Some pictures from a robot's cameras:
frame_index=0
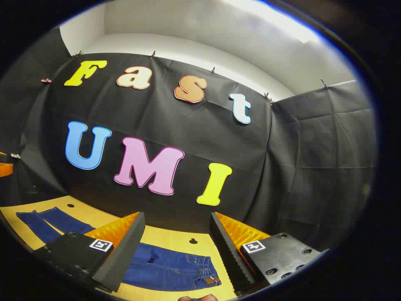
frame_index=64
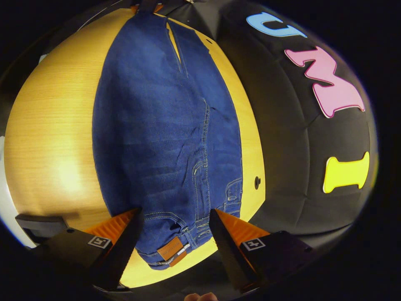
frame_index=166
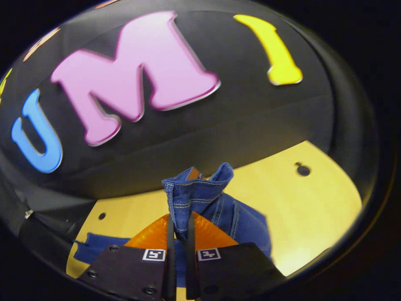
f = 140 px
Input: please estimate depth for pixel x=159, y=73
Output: 256 mm
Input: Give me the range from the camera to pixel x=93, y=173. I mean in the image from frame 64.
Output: 130 mm
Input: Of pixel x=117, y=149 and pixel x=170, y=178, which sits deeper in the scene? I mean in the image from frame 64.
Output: pixel x=170, y=178
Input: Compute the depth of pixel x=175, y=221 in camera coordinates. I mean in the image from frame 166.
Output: 105 mm
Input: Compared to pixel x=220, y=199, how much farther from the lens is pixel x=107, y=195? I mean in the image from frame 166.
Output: 280 mm
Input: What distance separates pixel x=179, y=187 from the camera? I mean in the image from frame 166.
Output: 115 mm
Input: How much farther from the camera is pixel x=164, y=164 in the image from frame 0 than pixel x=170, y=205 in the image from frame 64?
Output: 552 mm
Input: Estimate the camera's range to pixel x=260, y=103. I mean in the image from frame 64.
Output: 578 mm
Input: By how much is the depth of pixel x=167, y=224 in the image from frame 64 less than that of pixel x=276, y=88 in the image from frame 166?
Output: 151 mm
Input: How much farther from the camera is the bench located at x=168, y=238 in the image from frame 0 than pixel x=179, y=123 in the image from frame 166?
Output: 316 mm
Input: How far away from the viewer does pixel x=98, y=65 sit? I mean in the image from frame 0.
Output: 573 mm
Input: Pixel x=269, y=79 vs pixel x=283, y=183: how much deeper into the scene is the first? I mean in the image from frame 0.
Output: 1091 mm
